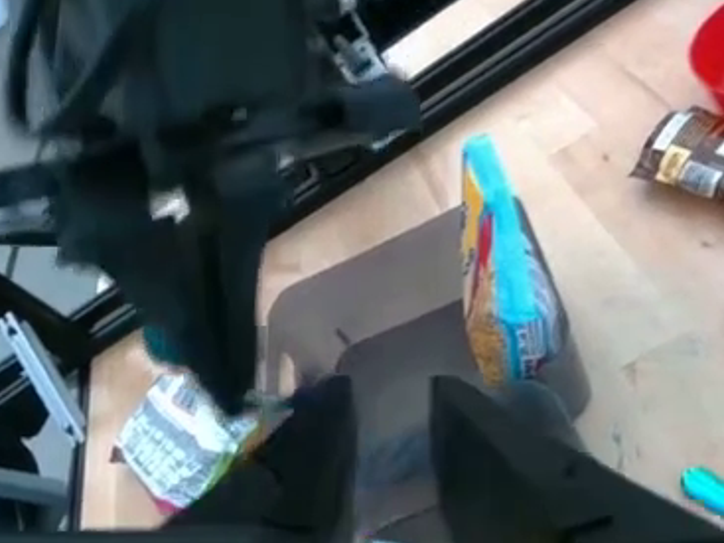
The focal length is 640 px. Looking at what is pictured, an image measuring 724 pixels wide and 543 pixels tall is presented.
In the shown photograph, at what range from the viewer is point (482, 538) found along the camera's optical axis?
0.272ft

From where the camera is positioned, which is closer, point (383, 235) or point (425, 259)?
point (425, 259)

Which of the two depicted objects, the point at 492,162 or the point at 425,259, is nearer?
the point at 492,162

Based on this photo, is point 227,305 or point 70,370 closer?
point 227,305

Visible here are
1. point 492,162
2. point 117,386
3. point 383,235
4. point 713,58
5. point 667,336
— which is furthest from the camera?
point 117,386

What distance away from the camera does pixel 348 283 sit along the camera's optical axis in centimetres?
48.1

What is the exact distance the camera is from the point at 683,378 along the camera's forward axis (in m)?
0.376

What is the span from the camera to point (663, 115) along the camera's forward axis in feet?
1.620

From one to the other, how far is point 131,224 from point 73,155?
0.025m

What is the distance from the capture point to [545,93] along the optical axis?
575mm

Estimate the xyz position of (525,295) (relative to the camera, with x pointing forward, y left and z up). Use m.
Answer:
(0.305, -0.077, -0.011)

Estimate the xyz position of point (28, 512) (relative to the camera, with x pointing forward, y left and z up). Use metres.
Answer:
(1.138, 0.623, -0.449)

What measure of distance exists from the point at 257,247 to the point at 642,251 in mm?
321

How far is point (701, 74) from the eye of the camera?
446 millimetres

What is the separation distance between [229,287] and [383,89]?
0.283 ft

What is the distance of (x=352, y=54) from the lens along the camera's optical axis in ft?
2.356

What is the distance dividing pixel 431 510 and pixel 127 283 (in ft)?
0.917

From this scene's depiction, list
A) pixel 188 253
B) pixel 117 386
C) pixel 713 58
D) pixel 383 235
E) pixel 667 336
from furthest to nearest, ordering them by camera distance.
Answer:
pixel 117 386 → pixel 383 235 → pixel 713 58 → pixel 667 336 → pixel 188 253

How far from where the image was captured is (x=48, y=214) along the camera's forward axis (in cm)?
18.1

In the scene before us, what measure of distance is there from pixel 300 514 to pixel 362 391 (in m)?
0.428

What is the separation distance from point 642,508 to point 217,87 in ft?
0.390

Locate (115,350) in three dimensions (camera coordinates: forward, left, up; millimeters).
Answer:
(690, 274, -87)

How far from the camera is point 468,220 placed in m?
0.379
